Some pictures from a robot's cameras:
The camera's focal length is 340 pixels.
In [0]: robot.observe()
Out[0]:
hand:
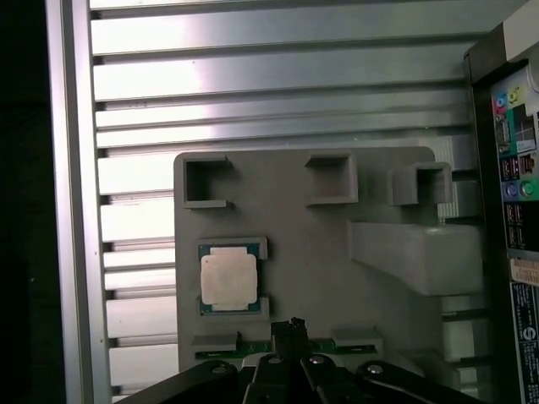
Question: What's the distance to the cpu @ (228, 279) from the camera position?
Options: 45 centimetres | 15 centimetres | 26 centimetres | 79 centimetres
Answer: 26 centimetres

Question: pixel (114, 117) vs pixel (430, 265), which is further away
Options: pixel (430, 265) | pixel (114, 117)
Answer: pixel (114, 117)

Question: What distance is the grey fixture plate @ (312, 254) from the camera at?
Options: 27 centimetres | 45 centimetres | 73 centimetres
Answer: 27 centimetres

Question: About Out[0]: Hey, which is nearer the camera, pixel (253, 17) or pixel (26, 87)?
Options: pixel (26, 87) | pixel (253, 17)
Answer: pixel (253, 17)

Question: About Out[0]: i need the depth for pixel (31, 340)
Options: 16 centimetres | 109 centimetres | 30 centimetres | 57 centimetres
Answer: 109 centimetres

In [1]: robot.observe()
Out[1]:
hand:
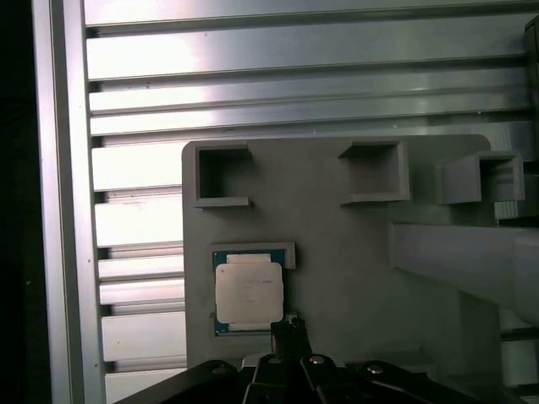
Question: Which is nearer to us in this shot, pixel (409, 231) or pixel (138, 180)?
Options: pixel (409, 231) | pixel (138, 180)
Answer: pixel (409, 231)

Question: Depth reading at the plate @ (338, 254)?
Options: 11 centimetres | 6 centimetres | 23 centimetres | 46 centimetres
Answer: 23 centimetres

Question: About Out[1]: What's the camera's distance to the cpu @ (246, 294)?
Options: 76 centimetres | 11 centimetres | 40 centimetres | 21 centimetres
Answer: 21 centimetres

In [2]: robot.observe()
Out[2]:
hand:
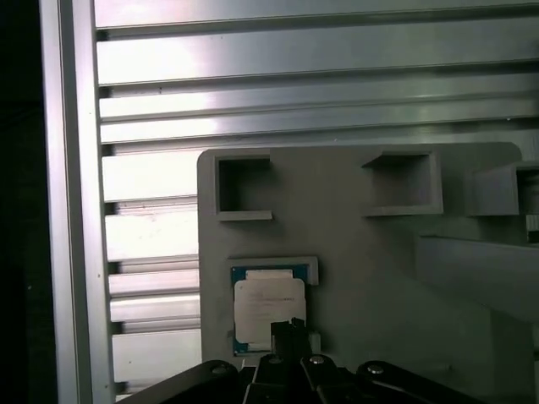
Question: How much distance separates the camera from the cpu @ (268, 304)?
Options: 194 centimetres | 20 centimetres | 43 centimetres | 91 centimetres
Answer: 20 centimetres

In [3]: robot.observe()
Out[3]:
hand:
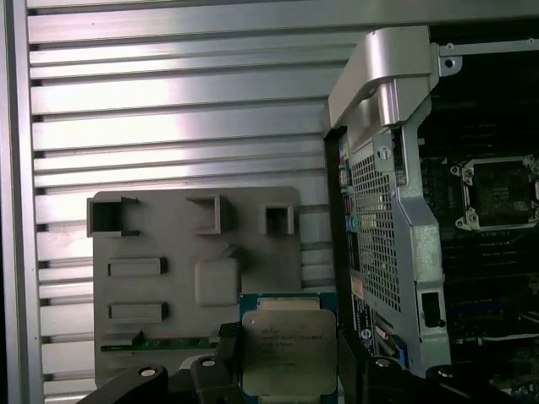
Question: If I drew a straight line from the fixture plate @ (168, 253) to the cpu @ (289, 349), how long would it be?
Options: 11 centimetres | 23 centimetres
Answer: 23 centimetres

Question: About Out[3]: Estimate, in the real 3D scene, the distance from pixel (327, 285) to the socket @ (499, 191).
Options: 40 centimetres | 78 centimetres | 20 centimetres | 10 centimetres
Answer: 20 centimetres

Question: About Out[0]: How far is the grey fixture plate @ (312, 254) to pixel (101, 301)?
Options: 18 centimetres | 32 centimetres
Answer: 18 centimetres

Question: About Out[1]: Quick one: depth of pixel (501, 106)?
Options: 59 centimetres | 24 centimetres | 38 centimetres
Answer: 24 centimetres

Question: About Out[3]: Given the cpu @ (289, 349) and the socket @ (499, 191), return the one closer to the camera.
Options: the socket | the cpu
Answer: the cpu

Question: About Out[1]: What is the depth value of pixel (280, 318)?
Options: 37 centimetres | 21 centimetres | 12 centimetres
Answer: 21 centimetres

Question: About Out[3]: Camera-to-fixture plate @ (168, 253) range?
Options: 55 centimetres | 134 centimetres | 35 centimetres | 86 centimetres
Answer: 35 centimetres

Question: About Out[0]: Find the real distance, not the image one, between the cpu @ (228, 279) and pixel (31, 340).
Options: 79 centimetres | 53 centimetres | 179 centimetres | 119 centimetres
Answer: 119 centimetres

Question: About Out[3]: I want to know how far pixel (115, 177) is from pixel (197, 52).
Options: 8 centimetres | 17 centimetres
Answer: 17 centimetres

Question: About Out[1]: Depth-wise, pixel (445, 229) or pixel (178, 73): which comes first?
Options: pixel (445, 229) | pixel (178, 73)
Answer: pixel (445, 229)

